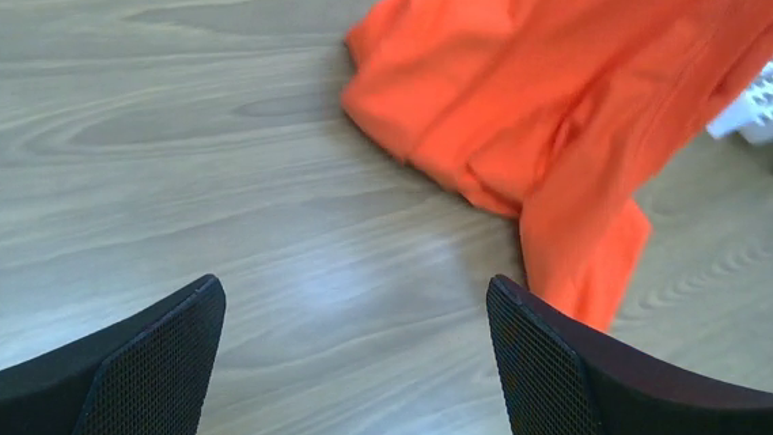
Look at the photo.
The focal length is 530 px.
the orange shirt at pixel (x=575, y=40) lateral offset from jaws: right 132 mm
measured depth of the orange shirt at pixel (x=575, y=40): 330 mm
